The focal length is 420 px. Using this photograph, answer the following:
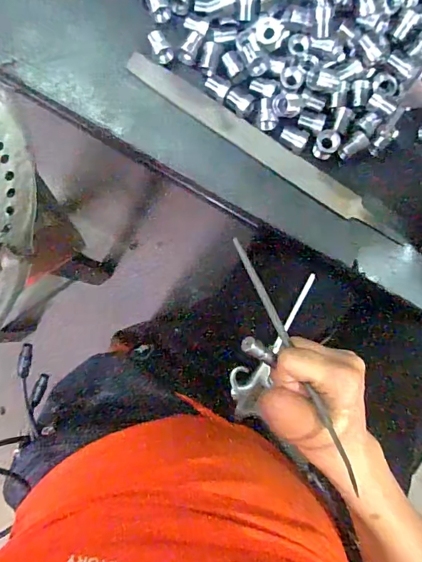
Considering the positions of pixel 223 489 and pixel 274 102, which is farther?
pixel 274 102

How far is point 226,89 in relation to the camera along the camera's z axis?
1.245 ft

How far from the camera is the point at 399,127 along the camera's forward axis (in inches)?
14.69

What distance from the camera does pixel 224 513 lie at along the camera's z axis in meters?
0.308

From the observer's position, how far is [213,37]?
1.256ft

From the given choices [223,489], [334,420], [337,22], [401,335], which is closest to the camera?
[334,420]

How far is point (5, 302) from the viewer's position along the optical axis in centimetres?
41.4

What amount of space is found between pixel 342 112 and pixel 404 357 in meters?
0.243

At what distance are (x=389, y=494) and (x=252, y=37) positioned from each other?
397 mm

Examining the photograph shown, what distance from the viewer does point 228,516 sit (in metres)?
0.306

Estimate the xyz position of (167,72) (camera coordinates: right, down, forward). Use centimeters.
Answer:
(-4.1, -19.5, 39.6)

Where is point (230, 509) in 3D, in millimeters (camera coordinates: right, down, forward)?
(14, 169, 313)

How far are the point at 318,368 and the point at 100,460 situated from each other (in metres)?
0.220

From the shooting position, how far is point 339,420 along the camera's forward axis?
281 millimetres

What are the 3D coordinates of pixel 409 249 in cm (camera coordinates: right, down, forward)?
(18.2, -2.9, 39.0)

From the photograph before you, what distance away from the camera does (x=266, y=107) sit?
0.382 m

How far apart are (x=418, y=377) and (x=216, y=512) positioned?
242 millimetres

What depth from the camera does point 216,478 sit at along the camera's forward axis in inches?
13.48

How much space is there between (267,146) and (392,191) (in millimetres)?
121

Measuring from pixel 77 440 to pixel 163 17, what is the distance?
0.418 meters

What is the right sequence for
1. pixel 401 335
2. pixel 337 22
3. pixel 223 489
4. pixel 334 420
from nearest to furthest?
pixel 334 420
pixel 223 489
pixel 337 22
pixel 401 335

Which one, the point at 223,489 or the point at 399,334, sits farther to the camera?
the point at 399,334
